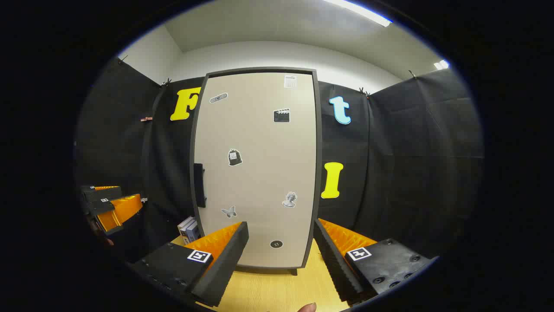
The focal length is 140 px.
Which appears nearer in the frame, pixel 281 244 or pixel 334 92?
pixel 281 244

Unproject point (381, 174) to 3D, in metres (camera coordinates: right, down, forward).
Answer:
(0.689, 0.115, 0.727)

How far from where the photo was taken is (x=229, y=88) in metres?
0.332

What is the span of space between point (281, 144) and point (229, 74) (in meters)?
0.305

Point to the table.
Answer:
(268,290)

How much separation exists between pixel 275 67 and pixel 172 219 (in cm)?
122.6

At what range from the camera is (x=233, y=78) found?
333 millimetres

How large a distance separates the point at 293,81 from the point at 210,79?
0.863ft

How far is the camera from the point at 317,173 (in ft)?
1.070

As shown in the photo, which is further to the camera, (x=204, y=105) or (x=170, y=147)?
(x=170, y=147)

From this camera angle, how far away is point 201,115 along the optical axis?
0.334 meters

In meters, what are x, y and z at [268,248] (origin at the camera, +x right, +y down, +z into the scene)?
(-0.029, 0.306, 0.332)

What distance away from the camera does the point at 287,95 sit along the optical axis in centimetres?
33.1

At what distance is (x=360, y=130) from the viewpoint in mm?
874

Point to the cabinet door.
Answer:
(259,173)

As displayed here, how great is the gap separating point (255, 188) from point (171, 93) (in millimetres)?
1095

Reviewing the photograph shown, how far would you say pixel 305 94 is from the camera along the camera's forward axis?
0.330m

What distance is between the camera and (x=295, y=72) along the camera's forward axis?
0.336 m
